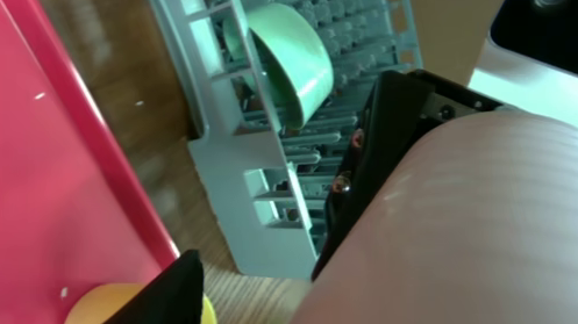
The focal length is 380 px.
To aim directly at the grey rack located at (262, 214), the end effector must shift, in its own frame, down.
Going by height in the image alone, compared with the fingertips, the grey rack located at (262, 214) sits higher.
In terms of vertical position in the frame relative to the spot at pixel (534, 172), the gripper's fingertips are further down.
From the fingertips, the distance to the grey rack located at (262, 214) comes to 0.262m.
